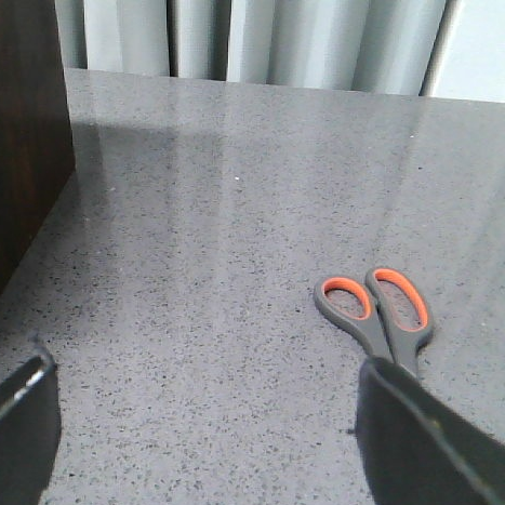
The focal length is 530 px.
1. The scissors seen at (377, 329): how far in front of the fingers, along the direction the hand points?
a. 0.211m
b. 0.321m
a. 0.211m
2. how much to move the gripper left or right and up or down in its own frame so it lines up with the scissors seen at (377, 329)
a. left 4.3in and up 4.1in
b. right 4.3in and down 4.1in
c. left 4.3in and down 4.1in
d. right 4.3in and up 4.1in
b. right 4.3in and down 4.1in
